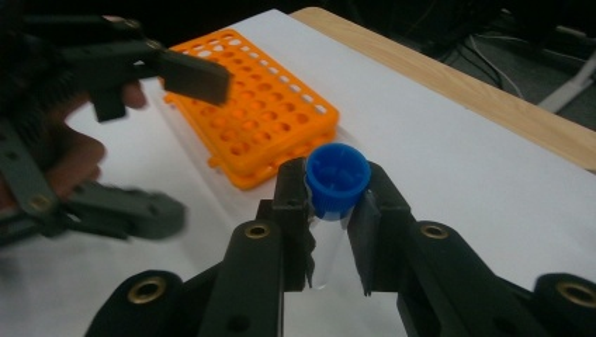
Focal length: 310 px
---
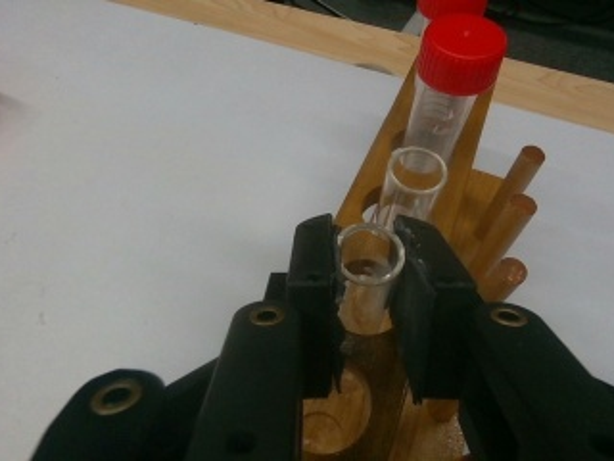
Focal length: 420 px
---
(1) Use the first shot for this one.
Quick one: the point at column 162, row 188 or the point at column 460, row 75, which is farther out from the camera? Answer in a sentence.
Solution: It would be the point at column 460, row 75.
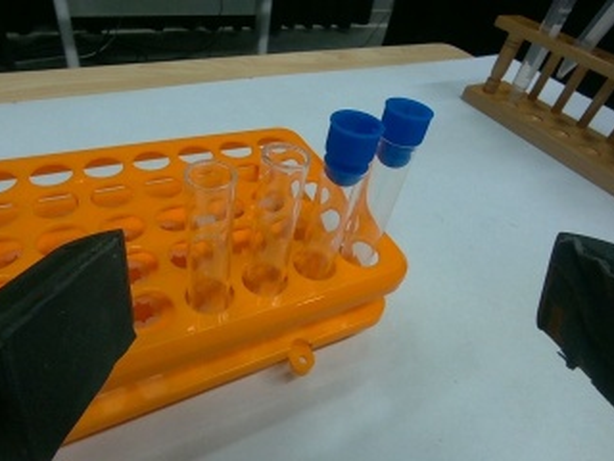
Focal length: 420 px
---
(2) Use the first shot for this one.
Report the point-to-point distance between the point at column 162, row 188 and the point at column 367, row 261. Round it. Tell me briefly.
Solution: Approximately 28 cm.
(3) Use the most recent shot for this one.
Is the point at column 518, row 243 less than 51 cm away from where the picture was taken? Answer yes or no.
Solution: yes
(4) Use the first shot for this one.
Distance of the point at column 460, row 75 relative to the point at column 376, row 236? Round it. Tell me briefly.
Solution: Somewhere around 46 cm.
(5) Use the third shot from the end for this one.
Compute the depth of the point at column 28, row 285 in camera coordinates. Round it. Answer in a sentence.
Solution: Its depth is about 26 cm.
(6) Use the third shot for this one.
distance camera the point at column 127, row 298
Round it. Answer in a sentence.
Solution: Its depth is about 8 cm.
